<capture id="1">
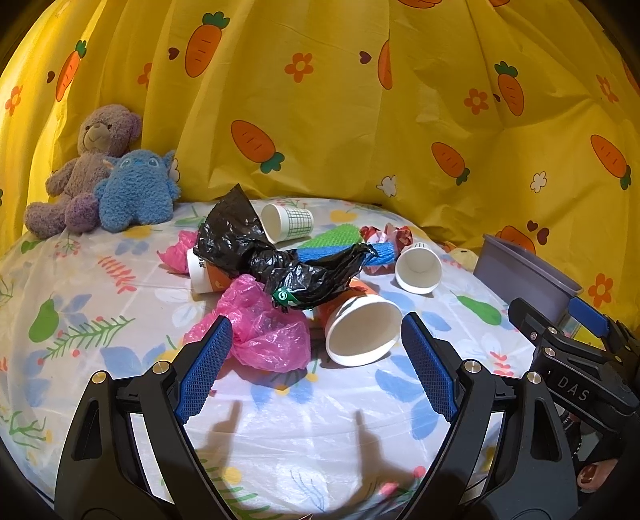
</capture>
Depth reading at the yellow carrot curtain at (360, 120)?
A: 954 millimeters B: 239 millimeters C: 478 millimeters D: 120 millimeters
C: 478 millimeters
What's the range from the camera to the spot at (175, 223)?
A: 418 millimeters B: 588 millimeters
A: 418 millimeters
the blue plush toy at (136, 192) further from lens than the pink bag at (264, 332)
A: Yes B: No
A: Yes
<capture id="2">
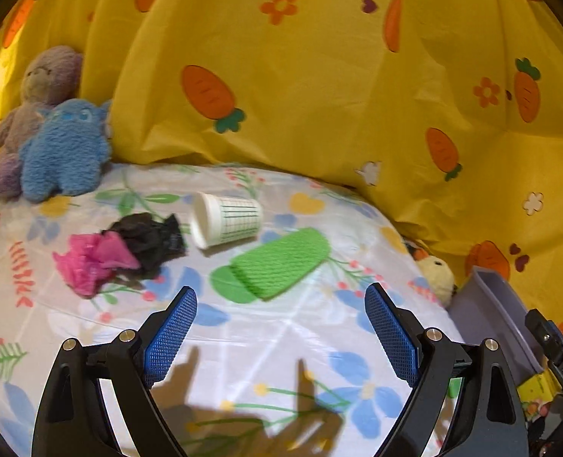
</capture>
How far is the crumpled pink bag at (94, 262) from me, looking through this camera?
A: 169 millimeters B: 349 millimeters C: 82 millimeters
A: 169 millimeters
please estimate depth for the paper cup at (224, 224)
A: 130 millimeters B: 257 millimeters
B: 257 millimeters
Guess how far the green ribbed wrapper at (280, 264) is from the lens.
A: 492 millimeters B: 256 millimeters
B: 256 millimeters
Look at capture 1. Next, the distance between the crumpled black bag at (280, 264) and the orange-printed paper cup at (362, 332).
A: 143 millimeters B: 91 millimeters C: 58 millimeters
B: 91 millimeters
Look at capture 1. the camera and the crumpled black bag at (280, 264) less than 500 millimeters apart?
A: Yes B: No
A: Yes
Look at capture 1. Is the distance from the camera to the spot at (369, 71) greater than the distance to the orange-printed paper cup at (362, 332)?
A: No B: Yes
B: Yes
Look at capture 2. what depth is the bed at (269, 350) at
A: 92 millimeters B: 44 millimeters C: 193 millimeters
C: 193 millimeters
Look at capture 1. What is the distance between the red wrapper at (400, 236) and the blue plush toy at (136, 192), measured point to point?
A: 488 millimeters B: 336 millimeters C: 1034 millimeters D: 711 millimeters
A: 488 millimeters
